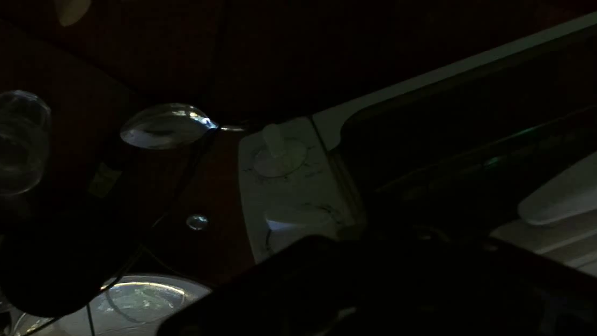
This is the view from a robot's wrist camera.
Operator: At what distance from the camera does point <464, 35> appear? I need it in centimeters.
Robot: It's 33.0 centimeters away.
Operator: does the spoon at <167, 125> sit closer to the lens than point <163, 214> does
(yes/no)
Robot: yes
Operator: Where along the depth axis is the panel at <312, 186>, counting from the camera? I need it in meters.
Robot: Approximately 0.258 meters.
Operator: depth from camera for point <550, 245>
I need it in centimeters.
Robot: 17.8 centimeters or so.
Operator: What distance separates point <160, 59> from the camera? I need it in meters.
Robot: Roughly 0.288 meters from the viewpoint.
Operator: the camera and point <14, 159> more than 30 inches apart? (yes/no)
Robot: no
